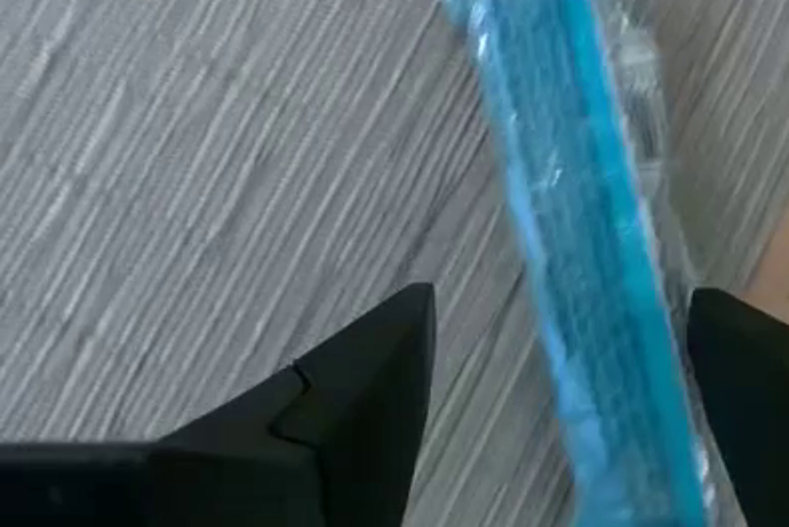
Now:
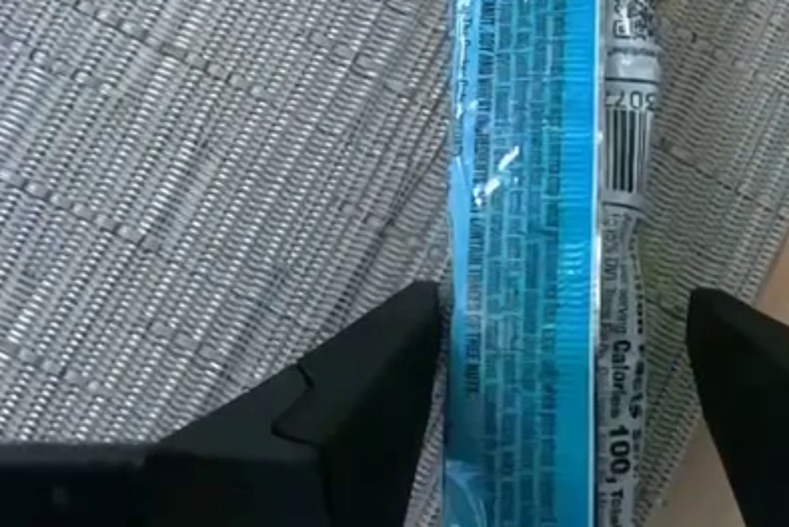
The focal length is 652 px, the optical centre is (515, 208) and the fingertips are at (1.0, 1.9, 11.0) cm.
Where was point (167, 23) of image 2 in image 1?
[231, 54]
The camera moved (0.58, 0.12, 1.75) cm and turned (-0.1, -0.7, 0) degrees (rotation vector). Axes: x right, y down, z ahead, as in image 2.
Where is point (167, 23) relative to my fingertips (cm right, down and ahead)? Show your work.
Match in image 1: (231, 54)
Lens distortion: small
With the camera's turn undone = (231, 54) rotated by (0.1, 0.7, 0) degrees = (240, 54)
Shift in x = 240 - 167 = 73 px
Pixels from centre = 240 - 515 = -275 px
Depth = (focal length * move right - pixels from centre * move ahead) / shift = (652 * 0.58 - (-275) * 1.75) / 73 = (378.16 - (-481.25)) / 73 = 859.41 / 73 = 11.8 cm
Right of the camera = (x - centre x) * depth / focal length = (167 - 515) * 11.8 / 652 = -6.3 cm
Down from the camera = (y - centre y) * depth / focal length = (23 - 208) * 11.8 / 652 = -3.3 cm
From the fingertips = (right, down, depth) - fingertips = (-6.3, -3.3, 11.8) - (1.0, 1.9, 11.0) = (-7.3, -5.2, 0.8) cm
Between the fingers? no
